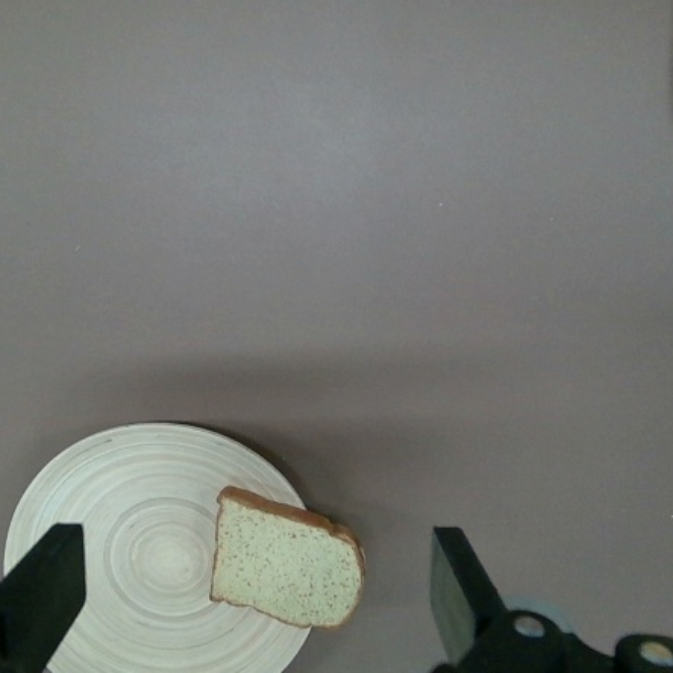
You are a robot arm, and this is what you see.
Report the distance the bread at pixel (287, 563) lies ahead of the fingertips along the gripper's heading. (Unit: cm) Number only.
35
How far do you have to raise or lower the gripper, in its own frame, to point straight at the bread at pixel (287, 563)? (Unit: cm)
19 down
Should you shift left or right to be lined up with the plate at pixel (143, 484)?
left
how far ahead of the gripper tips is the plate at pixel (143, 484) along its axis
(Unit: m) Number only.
0.39
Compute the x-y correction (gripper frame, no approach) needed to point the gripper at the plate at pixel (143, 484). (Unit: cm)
14 left, 13 down
